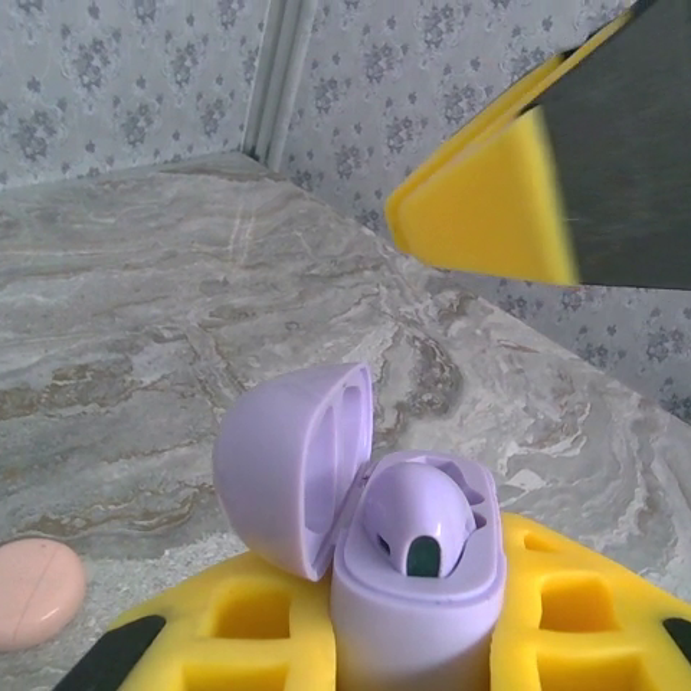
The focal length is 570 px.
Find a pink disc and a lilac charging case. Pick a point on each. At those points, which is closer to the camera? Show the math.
Pink disc: pixel (22, 590), depth ~ 24.7 cm
Lilac charging case: pixel (303, 500), depth ~ 5.9 cm
Compare the depths: 5.9 < 24.7
Closer: lilac charging case
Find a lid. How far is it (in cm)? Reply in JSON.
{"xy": [294, 445], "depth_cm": 6.1}
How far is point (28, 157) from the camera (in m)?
0.530
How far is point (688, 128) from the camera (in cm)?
10.4
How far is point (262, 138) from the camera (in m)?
0.786
